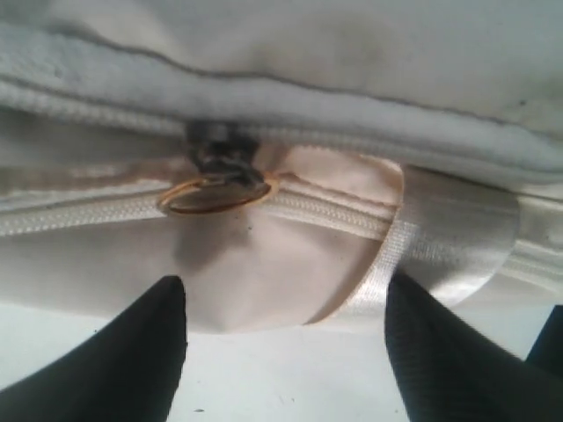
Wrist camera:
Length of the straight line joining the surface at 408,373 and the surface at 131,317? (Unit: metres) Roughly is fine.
0.06 m
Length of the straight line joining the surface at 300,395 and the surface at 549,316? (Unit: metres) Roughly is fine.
0.20 m
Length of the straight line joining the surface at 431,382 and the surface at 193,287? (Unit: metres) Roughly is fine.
0.07 m
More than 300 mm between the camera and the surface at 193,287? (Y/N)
N
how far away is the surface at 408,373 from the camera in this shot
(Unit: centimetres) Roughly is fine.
10 cm
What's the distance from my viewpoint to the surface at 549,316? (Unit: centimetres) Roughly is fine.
33 cm
